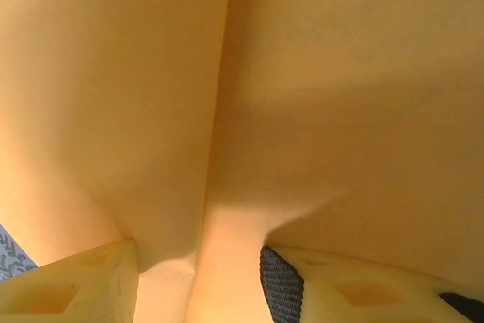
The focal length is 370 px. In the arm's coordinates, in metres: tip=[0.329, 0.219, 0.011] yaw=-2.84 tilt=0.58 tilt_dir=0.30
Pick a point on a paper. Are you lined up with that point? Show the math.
Paper: at (183, 30)
Spot straight below the gripper: (222, 238)
Offset right in the picture ≈ -0.007 m
Offset up in the picture ≈ 0.055 m
Picture right, in the arm's axes = (cos(yaw), sin(yaw)) = (cos(-2.84), sin(-2.84)) = (-0.955, -0.297)
Picture up, in the arm's axes = (-sin(yaw), cos(yaw)) = (0.297, -0.955)
Move = offset right × picture right + offset up × picture up = -0.007 × (-0.955, -0.297) + 0.055 × (0.297, -0.955) = (0.023, -0.050) m
New position = tip + move = (0.329, 0.219) + (0.023, -0.050) = (0.352, 0.169) m
Distance to move = √(0.023² + (-0.050)²) = 0.055 m
Lined up (within 0.02 m)? 0.055 ≥ 0.02, so no
